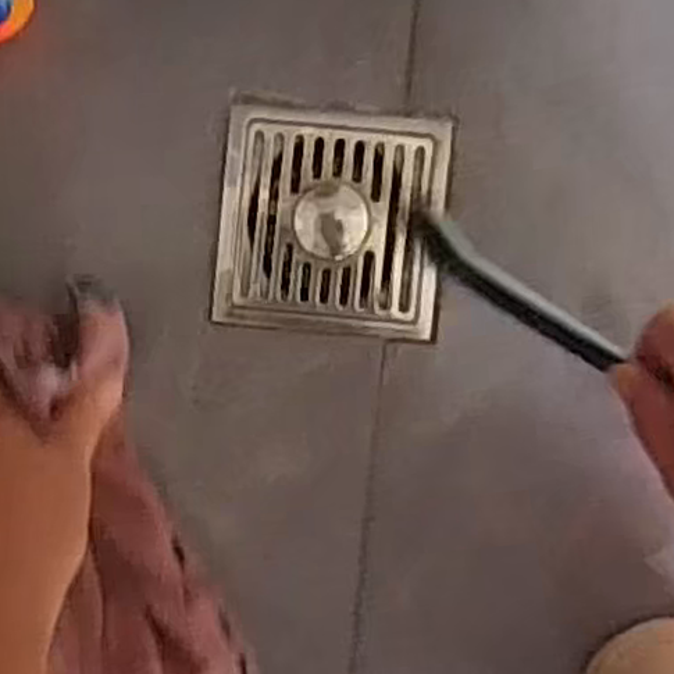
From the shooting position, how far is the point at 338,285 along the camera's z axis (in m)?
0.444

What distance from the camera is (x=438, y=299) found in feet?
1.468

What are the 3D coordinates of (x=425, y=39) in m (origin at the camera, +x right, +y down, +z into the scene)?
(0.038, -0.129, 0.438)

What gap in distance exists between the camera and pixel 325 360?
447mm

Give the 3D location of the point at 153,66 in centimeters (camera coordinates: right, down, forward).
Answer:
(-8.0, -11.8, 42.9)

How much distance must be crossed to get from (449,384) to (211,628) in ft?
0.493

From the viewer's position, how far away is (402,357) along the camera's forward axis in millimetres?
450

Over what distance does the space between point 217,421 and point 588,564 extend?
0.587ft

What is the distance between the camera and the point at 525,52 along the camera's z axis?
444mm

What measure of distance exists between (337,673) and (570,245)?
0.220 metres

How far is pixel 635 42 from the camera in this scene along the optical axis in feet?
1.462

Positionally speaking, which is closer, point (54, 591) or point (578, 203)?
point (54, 591)

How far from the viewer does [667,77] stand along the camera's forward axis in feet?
1.477

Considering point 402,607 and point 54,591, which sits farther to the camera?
point 402,607

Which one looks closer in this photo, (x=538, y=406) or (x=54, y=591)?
(x=54, y=591)

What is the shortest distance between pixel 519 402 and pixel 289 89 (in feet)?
0.559

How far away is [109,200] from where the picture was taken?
436 mm

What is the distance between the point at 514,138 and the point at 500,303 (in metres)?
0.073

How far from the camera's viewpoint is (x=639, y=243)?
45.5cm

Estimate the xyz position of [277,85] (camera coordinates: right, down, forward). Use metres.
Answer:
(-0.026, -0.109, 0.435)

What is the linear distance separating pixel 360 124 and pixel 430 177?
0.038 m
